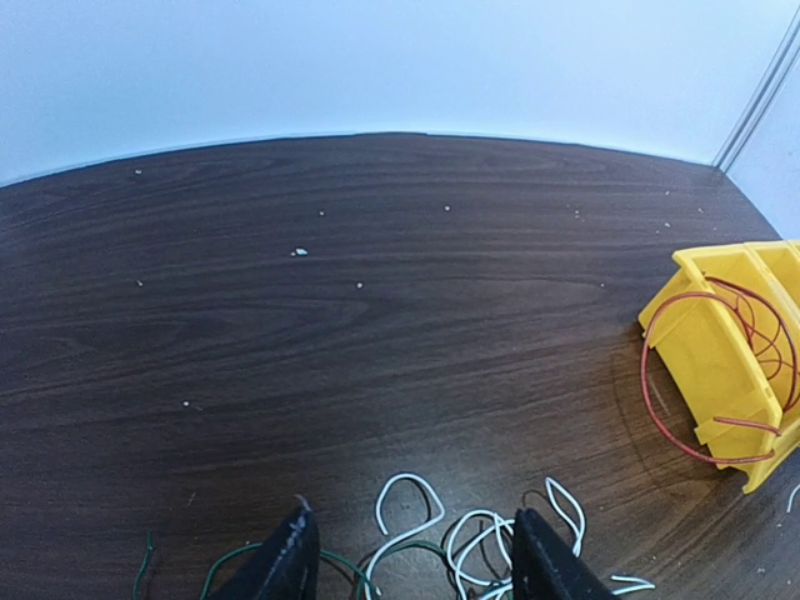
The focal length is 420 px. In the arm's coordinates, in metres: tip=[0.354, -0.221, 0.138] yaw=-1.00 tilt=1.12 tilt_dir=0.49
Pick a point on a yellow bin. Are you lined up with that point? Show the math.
Yellow bin: pixel (698, 338)
Where the gripper would land if it went straight down: (376, 569)
Error right in the image ≈ 0.221 m
Error up in the image ≈ 0.134 m
Image right, in the arm's axes = (cos(yaw), sin(yaw)) = (cos(-1.00), sin(-1.00)) = (0.540, -0.841)
Image up, in the arm's axes = (-sin(yaw), cos(yaw)) = (0.841, 0.540)
Move = error right * image right + error up * image up = 0.221 * (0.540, -0.841) + 0.134 * (0.841, 0.540) = (0.232, -0.114) m
Target = tip + move = (0.354, -0.221) + (0.232, -0.114) = (0.586, -0.335) m
Length of the move = sqrt(0.232^2 + (-0.114)^2) = 0.258 m
Lined up (within 0.02 m)? 0.258 >= 0.02, so no
